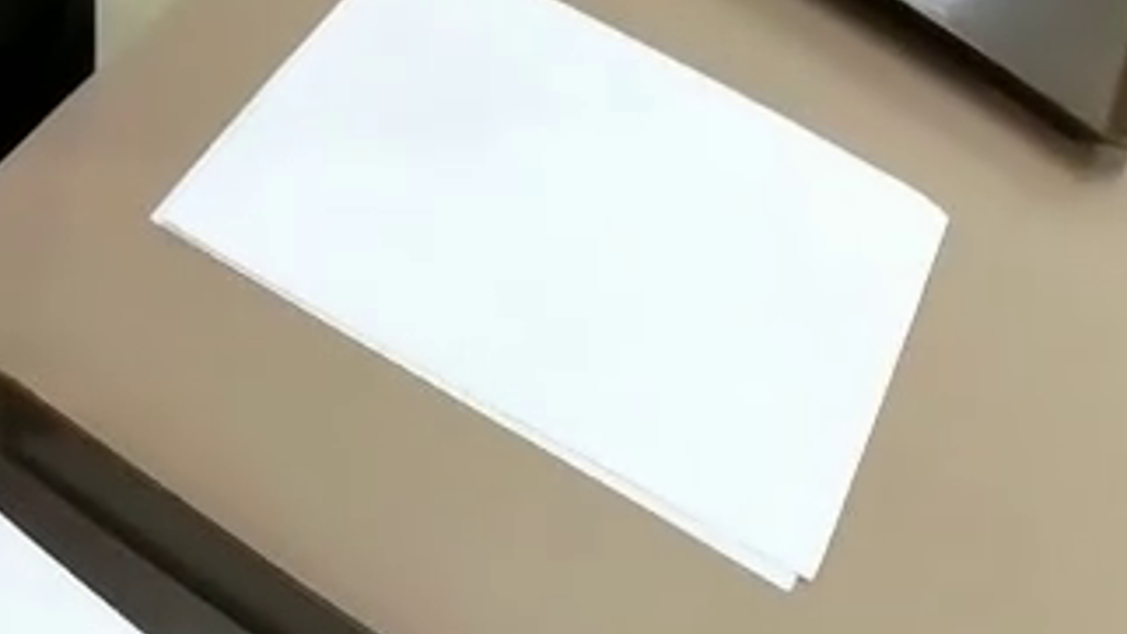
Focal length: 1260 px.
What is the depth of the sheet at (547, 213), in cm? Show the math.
Actual size: about 29.8 cm
Endpoints: (287, 63), (878, 405)
Size in pixels = sqrt((878 - 287)^2 + (405 - 63)^2) = 683 px
Distance = focal length * actual size / size in pixels = 1260 * 29.8 / 683 = 55.0 cm
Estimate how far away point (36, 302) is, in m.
0.479
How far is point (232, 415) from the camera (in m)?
0.472
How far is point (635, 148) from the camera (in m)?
0.556
